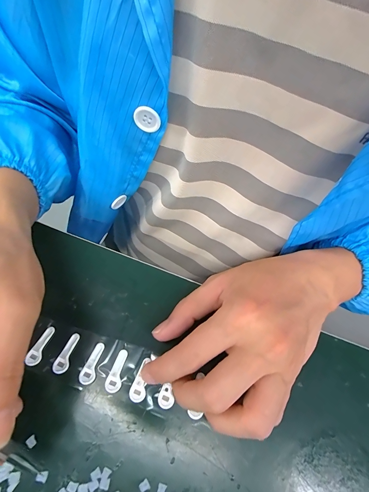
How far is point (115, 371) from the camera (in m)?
0.184
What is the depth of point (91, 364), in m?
0.186
